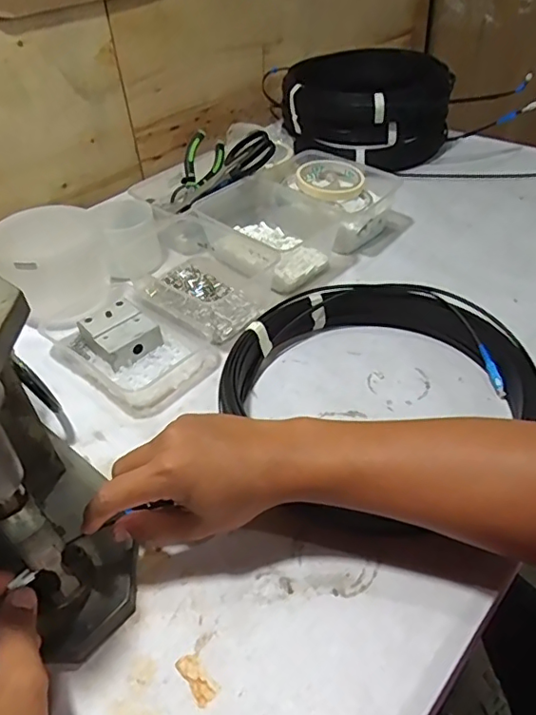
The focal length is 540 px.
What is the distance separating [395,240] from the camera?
0.712m

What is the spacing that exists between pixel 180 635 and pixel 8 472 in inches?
6.57

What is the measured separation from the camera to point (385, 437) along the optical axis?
0.364 meters

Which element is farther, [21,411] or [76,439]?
[76,439]

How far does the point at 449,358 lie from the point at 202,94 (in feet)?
2.661

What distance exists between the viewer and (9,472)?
30.1cm

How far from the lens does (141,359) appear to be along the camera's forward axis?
1.889ft

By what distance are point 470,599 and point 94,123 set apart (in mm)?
908

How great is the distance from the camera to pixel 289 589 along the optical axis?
15.16 inches

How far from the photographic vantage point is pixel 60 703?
0.341 metres

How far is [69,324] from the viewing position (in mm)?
610

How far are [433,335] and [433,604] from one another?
28.5cm

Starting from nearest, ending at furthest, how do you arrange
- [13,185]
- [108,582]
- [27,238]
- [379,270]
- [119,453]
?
1. [108,582]
2. [119,453]
3. [27,238]
4. [379,270]
5. [13,185]

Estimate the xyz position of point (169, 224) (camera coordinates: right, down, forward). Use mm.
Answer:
(-131, -176, 713)

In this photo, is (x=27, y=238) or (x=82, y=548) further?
(x=27, y=238)

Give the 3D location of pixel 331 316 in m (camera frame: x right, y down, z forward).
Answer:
(0.072, -0.047, 0.614)

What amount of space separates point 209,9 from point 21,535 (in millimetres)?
1024

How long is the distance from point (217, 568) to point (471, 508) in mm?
190

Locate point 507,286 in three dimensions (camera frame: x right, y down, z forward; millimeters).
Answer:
(284, -84, 636)

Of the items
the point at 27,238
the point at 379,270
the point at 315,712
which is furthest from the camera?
the point at 379,270

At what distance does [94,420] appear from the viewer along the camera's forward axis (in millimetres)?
526

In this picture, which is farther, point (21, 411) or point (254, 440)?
point (21, 411)

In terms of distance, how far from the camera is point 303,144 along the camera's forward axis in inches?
34.98
